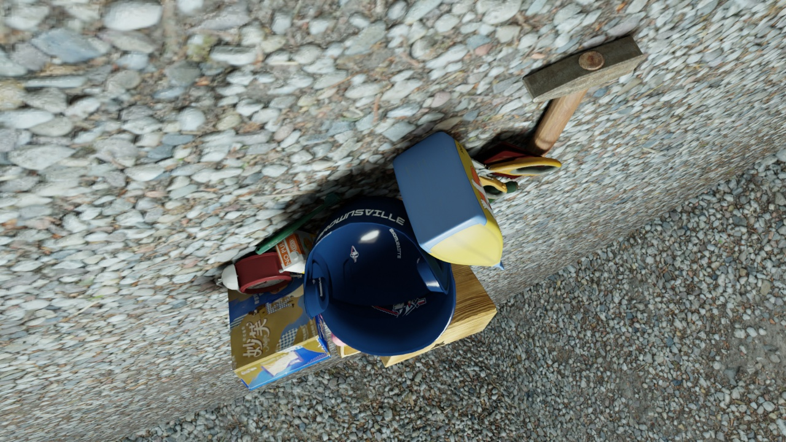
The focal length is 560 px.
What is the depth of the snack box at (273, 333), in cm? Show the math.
Edges: (230, 290), (254, 389)
True size parallel to the image plane ≈ 18.4 cm
Apparent size = √((254 − 230)² + (389 − 290)²) = 102 px
Distance from the camera = focal length × true size ÷ apparent size = 560 × 18.4 ÷ 102 = 101.0 cm
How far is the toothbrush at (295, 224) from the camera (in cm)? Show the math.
Edges: (255, 252), (338, 194)
True size parallel to the image plane ≈ 15.9 cm
Apparent size = √((338 − 255)² + (252 − 194)²) = 101 px
Distance from the camera = focal length × true size ÷ apparent size = 560 × 15.9 ÷ 101 = 88.2 cm
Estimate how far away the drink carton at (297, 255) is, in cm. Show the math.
Edges: (298, 230), (298, 273)
True size parallel to the image plane ≈ 7.3 cm
Apparent size = 273 − 230 = 43 px
Distance from the camera = focal length × true size ÷ apparent size = 560 × 7.3 ÷ 43 = 95.1 cm
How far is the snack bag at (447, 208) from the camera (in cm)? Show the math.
Edges: (437, 132), (489, 266)
True size parallel to the image plane ≈ 21.8 cm
Apparent size = √((489 − 437)² + (266 − 132)²) = 144 px
Distance from the camera = focal length × true size ÷ apparent size = 560 × 21.8 ÷ 144 = 84.8 cm
